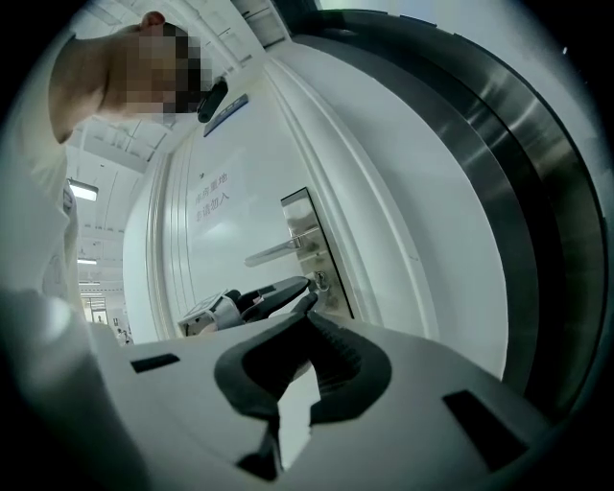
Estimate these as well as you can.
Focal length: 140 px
How far does the key at [315, 281] lie from the point of view of this shot?
A) 28 centimeters
B) 60 centimeters
C) 130 centimeters
D) 279 centimeters
A)
Measure the straight-line distance from point [408, 227] to the key at [315, 281].
A) 33 centimeters
B) 88 centimeters
C) 54 centimeters
D) 20 centimeters
D)
Say the depth of point [409, 140].
A) 23 centimeters
B) 15 centimeters
A)
i need the depth for point [409, 294]
A) 36 centimeters
B) 19 centimeters
C) 67 centimeters
B)
How much is the distance from point [300, 142] to point [332, 245]?
A) 42 centimeters
B) 16 centimeters
C) 68 centimeters
D) 26 centimeters
D)
